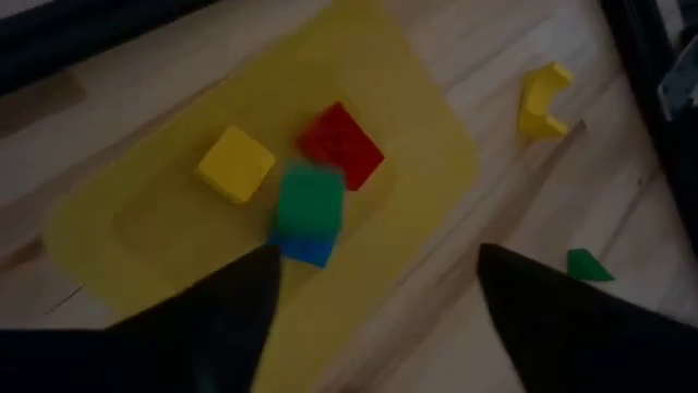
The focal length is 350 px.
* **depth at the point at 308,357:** 23 centimeters
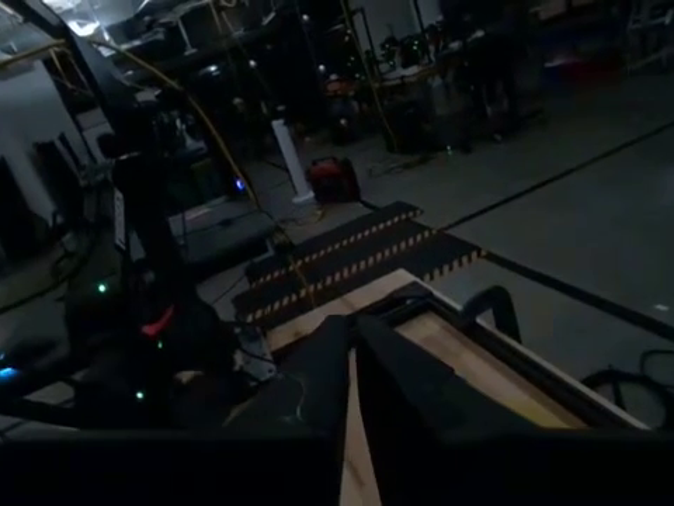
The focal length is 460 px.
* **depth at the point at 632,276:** 212 centimeters
